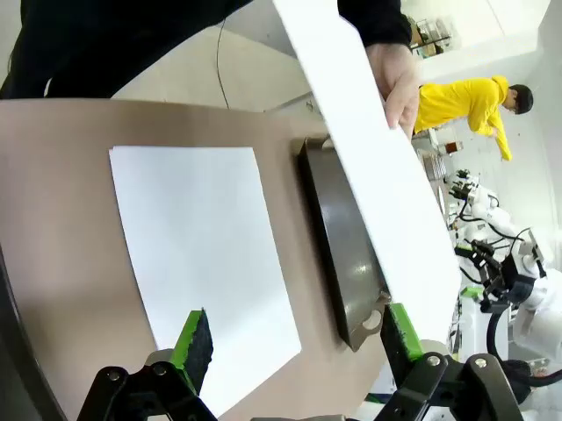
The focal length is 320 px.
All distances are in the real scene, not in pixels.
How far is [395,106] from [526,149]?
202.13 inches

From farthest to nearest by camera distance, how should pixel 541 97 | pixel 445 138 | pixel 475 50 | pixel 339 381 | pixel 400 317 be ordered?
pixel 445 138 → pixel 541 97 → pixel 475 50 → pixel 339 381 → pixel 400 317

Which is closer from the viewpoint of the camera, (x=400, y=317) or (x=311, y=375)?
(x=400, y=317)

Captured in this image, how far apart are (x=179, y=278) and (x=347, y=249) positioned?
39.1 centimetres

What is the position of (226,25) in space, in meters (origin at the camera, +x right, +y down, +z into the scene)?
(-0.370, -1.282, 1.904)

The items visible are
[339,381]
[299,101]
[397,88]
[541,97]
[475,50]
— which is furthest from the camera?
[541,97]

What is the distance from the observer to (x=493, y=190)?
4227 mm

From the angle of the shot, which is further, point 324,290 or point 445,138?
point 445,138

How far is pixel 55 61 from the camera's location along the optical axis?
394 mm

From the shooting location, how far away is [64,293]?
8.07 inches

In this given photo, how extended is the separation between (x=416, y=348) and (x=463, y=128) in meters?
5.34

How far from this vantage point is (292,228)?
0.48m

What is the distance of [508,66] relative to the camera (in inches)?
110.48

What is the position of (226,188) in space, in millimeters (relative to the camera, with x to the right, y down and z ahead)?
(-66, -29, 381)

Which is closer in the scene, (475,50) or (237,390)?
(237,390)

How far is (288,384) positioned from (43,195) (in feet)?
1.26

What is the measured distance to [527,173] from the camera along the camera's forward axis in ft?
12.61

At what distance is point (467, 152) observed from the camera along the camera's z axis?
438.8 centimetres

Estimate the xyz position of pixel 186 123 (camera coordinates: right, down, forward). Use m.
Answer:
(-0.109, -0.102, 0.345)

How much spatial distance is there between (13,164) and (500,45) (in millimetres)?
4115

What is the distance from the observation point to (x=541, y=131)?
3.49 meters

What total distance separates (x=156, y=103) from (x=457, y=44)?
4777 millimetres

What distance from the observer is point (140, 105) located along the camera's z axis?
0.968 feet
